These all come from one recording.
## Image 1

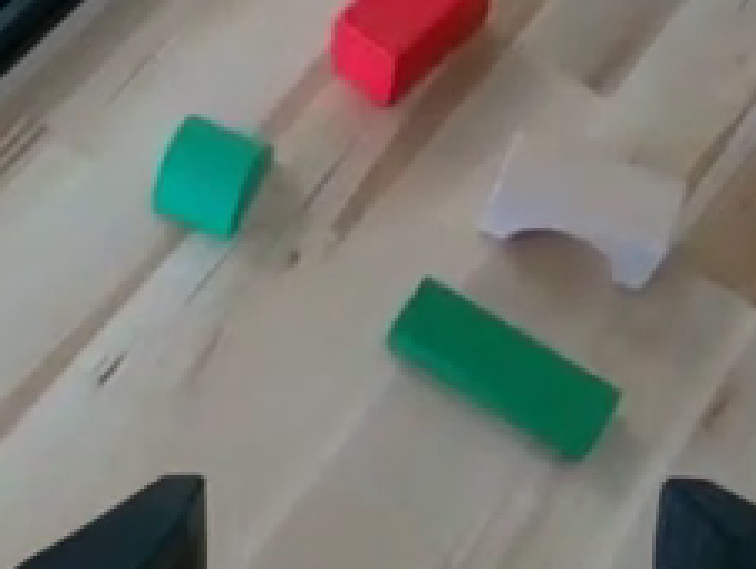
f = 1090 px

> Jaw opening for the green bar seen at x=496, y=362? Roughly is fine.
About 30 mm across.
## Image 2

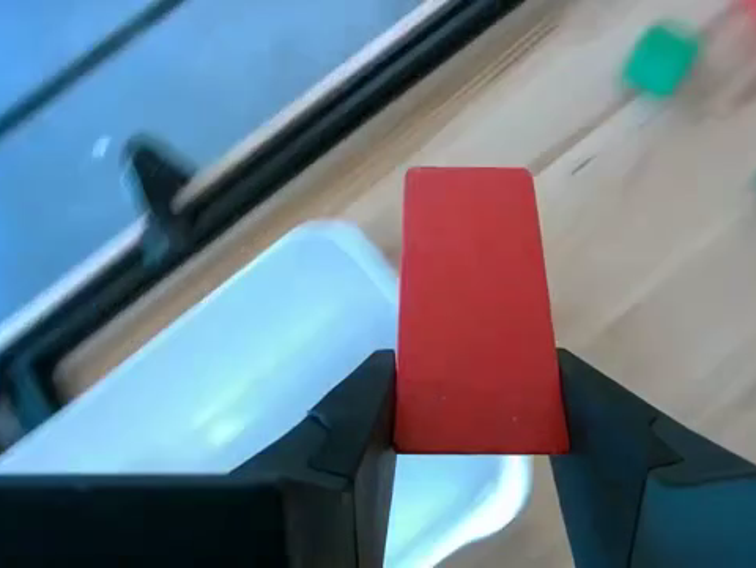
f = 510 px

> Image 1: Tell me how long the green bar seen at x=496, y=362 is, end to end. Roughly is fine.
About 77 mm, I think.
